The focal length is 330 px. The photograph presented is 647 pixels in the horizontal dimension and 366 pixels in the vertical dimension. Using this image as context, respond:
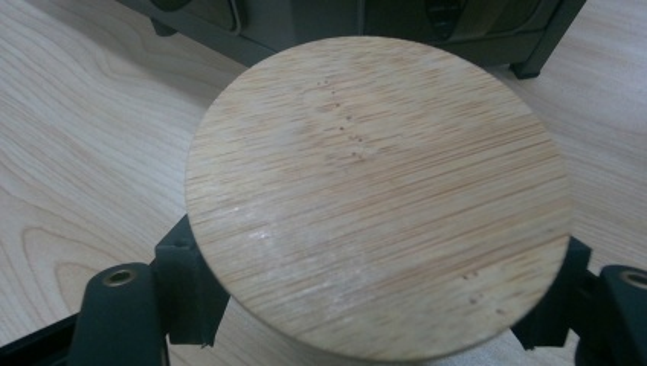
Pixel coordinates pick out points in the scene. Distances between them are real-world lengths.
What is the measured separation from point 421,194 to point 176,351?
0.102 m

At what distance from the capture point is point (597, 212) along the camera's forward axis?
143mm

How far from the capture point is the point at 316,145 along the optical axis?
0.075 m

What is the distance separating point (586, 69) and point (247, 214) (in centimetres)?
21.7

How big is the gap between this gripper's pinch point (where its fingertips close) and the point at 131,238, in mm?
100

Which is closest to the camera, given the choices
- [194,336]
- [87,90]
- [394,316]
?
[394,316]

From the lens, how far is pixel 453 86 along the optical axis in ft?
0.278

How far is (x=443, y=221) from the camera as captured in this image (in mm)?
66

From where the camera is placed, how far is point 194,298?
7.6 centimetres

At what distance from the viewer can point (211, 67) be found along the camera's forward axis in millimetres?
200

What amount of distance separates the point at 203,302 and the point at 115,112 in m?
0.153

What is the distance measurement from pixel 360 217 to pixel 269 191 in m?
0.020

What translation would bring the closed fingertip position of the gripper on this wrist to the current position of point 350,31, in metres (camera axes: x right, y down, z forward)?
(0.003, -0.073, 0.033)

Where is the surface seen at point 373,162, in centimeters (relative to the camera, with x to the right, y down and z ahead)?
(1.1, -0.5, 7.3)

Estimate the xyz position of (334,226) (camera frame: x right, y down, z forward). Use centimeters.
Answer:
(0.2, 0.9, 6.5)

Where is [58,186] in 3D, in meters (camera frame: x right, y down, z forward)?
(-0.128, 0.002, 0.160)

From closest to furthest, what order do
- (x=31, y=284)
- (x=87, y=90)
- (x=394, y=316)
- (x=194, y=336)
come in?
(x=394, y=316), (x=194, y=336), (x=31, y=284), (x=87, y=90)

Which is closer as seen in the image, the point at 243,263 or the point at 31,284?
the point at 243,263

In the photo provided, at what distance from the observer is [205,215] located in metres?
0.067

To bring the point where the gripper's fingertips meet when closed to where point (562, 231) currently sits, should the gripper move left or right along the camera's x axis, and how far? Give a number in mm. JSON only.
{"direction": "right", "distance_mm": 39}

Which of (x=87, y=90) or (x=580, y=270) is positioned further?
(x=87, y=90)

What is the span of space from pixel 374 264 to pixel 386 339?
0.013 m

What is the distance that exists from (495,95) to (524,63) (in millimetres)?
122

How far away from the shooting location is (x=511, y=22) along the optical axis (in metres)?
0.152

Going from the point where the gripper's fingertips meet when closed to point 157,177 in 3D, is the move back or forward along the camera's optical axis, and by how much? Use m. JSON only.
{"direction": "forward", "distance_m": 0.048}

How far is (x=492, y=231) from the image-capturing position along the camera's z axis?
2.56 inches

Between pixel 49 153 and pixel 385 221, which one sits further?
pixel 49 153
